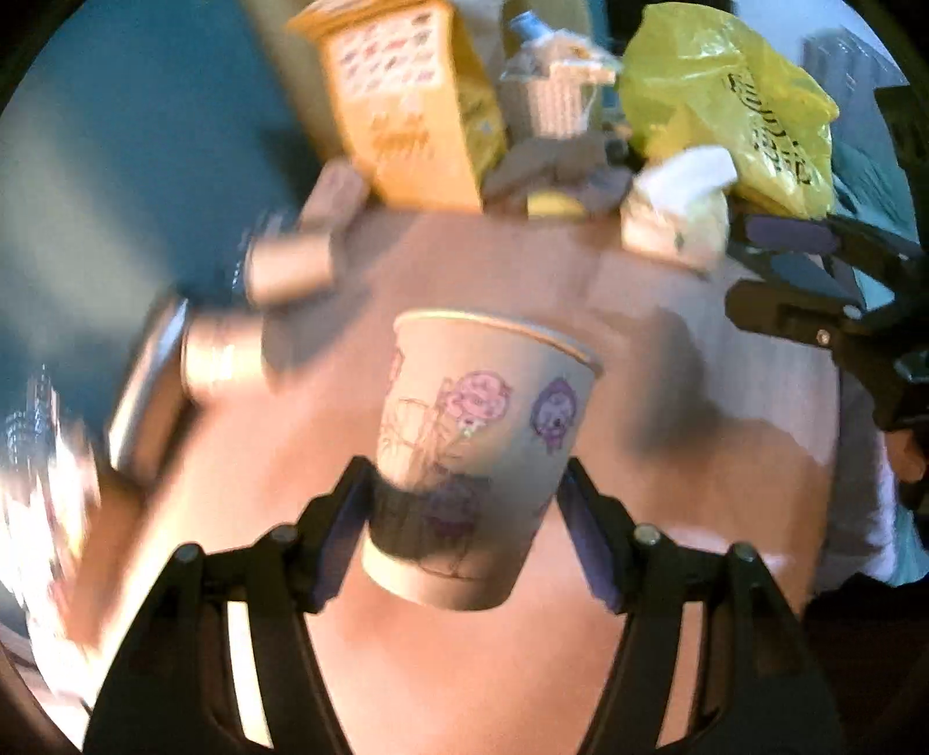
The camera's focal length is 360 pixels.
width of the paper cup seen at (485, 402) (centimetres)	5.2
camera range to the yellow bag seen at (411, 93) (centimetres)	24.0
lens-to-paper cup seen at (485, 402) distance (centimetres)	8.5
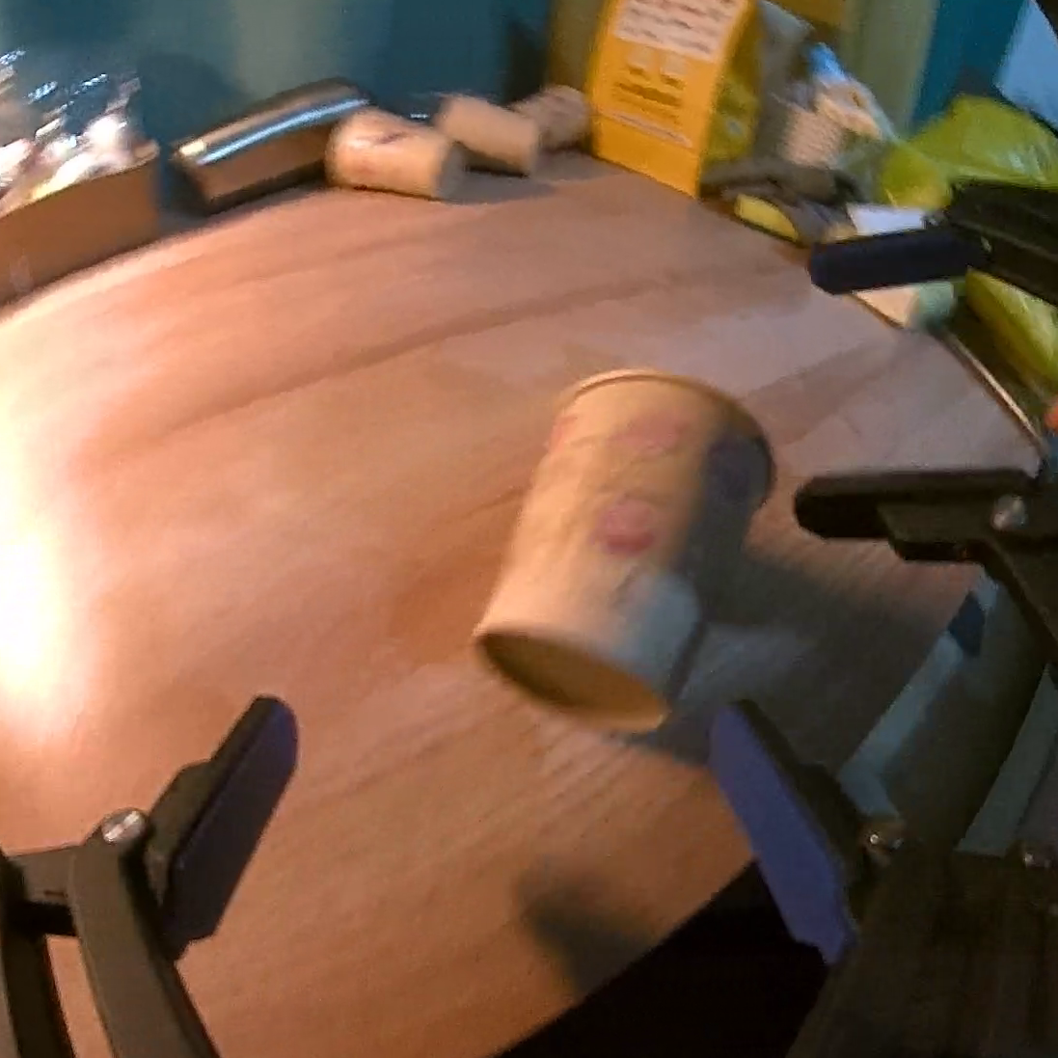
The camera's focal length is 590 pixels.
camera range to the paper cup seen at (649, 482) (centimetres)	13.8
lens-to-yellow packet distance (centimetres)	38.4
